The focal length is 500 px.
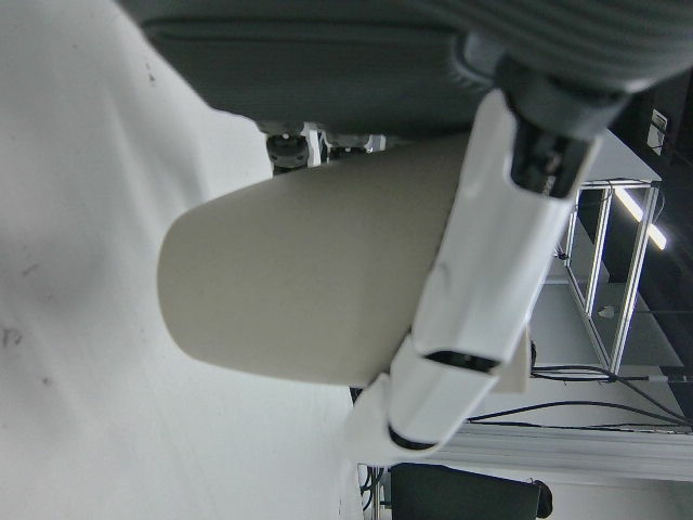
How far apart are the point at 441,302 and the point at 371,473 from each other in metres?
0.987

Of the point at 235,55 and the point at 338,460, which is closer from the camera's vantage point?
the point at 235,55

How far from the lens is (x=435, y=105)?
0.088 metres

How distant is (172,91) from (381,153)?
0.186 meters

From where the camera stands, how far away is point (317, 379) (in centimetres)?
12.3

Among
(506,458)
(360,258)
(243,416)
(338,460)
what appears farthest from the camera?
(506,458)

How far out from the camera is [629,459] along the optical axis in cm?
68.7

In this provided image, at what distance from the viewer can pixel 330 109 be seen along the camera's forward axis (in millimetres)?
91

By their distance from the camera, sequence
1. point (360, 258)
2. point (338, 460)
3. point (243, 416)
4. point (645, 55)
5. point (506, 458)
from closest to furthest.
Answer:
point (645, 55) → point (360, 258) → point (243, 416) → point (338, 460) → point (506, 458)

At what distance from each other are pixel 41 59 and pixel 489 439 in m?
0.719

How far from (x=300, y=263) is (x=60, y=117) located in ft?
0.426

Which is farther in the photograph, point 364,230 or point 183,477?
point 183,477

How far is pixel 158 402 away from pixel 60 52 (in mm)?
162

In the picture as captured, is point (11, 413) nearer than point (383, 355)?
No

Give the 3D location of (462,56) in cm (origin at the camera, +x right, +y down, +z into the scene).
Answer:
(1.7, -2.9, 7.2)

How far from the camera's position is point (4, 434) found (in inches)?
6.35

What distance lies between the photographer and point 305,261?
0.115 metres

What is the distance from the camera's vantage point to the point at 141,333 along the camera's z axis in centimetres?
23.5

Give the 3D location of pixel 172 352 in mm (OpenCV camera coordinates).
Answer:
(-92, 50, 263)

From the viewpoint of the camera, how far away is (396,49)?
0.072 meters

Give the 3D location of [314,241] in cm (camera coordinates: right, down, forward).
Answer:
(-0.8, -0.4, 11.5)

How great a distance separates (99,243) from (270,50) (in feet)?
0.531

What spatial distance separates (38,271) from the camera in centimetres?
17.5
